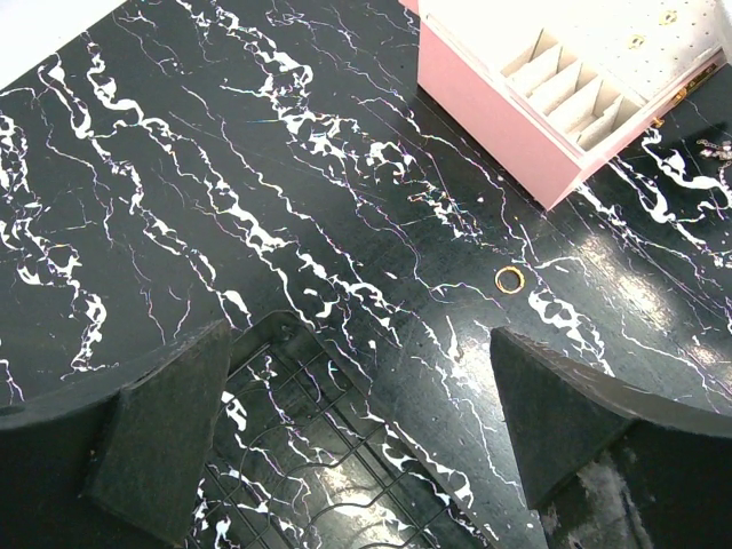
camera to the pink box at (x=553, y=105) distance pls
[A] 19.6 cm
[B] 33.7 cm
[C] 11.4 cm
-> B
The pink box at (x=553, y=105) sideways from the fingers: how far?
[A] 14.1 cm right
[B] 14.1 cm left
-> A
